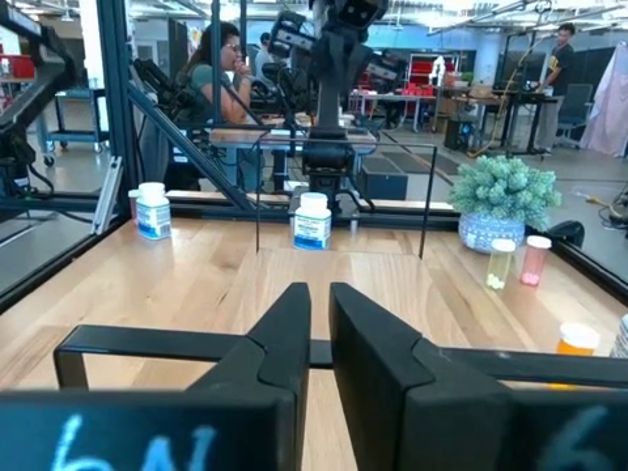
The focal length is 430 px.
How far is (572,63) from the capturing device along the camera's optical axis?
426.9cm

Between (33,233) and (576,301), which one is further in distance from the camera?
(33,233)

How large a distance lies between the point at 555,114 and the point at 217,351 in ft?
16.386

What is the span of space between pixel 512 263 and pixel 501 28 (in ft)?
14.136

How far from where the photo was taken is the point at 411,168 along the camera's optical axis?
281.6 centimetres

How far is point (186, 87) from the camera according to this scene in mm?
2176

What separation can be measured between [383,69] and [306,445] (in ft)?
1.639

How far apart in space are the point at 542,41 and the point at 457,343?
477.0 cm

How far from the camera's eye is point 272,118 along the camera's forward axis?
2380 millimetres

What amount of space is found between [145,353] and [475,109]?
463.6cm

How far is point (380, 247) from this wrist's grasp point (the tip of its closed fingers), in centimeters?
57.8

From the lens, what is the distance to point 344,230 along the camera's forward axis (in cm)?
75.3

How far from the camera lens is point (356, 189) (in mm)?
810

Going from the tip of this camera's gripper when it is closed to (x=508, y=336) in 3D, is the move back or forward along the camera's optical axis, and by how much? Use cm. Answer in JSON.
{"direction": "forward", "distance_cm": 34.8}

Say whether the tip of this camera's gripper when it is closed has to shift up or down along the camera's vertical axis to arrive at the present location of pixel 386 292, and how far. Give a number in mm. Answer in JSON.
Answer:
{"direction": "down", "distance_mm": 40}

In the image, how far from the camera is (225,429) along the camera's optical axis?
0.112 feet

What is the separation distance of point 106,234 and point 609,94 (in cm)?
495.9

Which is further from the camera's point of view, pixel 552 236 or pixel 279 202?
pixel 279 202

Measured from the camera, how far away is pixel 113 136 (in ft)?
2.413

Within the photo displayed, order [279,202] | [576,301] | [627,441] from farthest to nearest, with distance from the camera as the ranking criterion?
[279,202] → [576,301] → [627,441]

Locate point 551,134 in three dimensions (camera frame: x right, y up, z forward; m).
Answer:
(2.362, 1.015, 4.379)

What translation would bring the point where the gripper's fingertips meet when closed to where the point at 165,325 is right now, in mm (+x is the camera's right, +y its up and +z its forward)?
(-158, -76, 324)

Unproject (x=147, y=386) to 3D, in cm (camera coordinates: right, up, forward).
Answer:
(-14.1, -12.7, 34.6)

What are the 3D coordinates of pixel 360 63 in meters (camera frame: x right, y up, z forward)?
(0.058, 0.220, 0.544)

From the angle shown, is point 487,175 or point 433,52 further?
point 433,52

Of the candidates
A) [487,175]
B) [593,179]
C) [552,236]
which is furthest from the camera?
[593,179]

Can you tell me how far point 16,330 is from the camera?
0.406 meters
